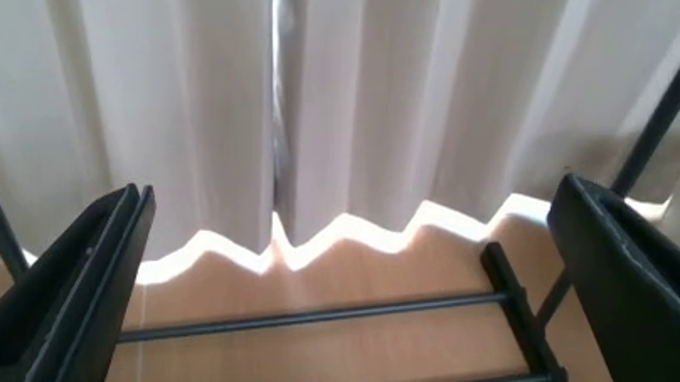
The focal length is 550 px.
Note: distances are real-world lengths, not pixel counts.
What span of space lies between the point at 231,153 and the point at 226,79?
0.14m

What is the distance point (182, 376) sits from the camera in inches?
34.31

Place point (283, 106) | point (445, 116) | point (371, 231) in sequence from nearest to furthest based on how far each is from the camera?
point (283, 106), point (445, 116), point (371, 231)

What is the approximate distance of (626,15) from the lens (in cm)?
88.4

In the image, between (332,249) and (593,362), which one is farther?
(332,249)

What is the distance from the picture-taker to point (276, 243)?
1.06 m

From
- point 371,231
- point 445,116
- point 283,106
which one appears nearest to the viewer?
point 283,106

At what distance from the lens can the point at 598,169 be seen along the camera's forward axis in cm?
110.0

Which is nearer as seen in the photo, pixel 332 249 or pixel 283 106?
pixel 283 106

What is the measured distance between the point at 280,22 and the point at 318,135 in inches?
8.00

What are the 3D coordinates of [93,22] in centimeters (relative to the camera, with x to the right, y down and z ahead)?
(-30.4, -20.8, 67.7)

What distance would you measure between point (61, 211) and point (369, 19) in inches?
23.87

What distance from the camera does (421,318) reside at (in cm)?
98.9

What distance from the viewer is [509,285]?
1.03 m

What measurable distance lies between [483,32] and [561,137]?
0.983ft

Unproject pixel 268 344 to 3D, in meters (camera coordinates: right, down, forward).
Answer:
(-0.122, 0.262, 0.930)

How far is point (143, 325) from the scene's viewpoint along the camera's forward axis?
933 millimetres

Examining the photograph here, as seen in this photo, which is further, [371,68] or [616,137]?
[616,137]

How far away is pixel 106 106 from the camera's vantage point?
75.8 cm

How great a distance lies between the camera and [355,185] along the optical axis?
1.05 m

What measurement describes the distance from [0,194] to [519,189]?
37.37 inches

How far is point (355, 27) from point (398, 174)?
28.4cm

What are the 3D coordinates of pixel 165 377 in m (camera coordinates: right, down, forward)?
(-0.282, 0.303, 0.867)
